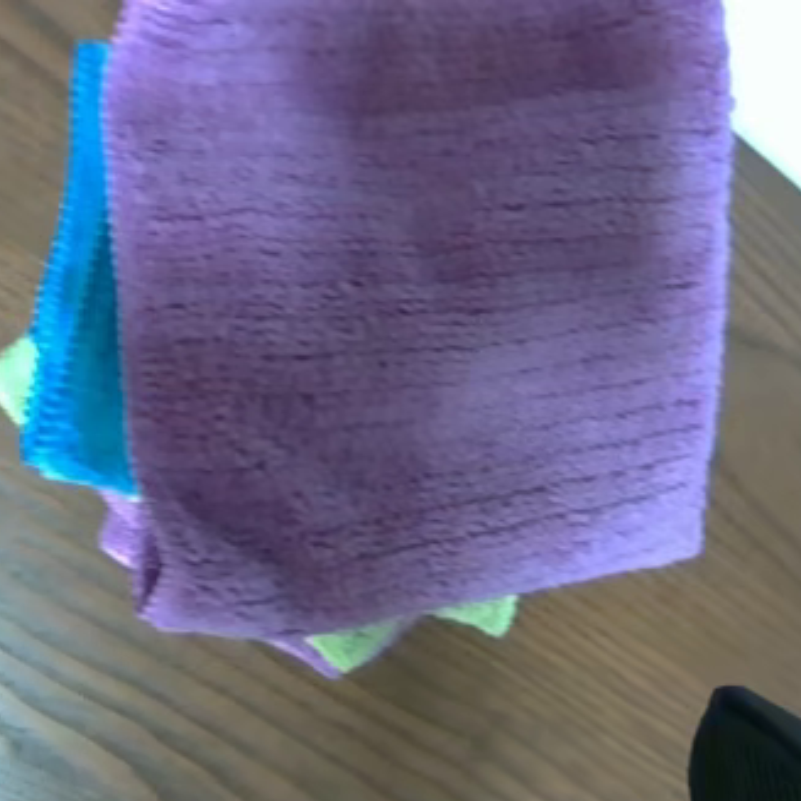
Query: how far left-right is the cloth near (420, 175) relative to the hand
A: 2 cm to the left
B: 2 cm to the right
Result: B
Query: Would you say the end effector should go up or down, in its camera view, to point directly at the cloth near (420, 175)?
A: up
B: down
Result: A
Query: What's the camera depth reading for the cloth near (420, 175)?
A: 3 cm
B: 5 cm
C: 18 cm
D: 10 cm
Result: C
